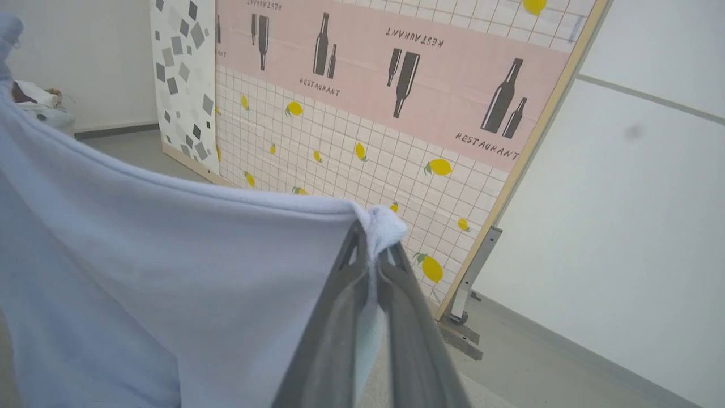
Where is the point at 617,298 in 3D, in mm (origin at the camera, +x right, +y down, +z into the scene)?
(824, 310, 887)

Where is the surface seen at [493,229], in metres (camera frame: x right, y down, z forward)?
(0.457, 0.094, 0.989)

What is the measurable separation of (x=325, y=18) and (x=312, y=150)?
0.44 metres

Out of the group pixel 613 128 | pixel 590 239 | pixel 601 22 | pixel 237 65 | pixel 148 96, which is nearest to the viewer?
pixel 601 22

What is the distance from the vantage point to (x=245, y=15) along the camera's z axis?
103.0 centimetres

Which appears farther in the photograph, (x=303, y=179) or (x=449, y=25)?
(x=303, y=179)

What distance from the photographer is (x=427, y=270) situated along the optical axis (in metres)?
1.00

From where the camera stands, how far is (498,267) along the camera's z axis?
1055 mm

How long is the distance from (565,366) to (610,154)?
28.93 inches

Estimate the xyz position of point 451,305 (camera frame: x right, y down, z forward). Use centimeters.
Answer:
(32.2, 37.5, 102.3)

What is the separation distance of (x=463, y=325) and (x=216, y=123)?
138.7 cm

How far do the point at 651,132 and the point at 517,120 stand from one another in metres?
0.38

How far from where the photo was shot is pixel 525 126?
715mm

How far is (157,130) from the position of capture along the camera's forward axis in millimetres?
1958

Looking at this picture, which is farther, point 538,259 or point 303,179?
point 303,179

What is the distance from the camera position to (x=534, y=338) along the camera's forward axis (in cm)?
104.4

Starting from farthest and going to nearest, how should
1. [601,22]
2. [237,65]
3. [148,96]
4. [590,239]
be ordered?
[148,96] → [237,65] → [590,239] → [601,22]

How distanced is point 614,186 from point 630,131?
6.31 inches

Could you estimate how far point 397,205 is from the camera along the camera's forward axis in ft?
3.18

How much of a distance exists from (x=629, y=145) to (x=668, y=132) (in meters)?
0.09

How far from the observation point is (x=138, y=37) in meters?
1.61

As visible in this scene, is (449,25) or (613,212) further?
(613,212)

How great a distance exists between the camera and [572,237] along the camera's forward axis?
90.1 cm
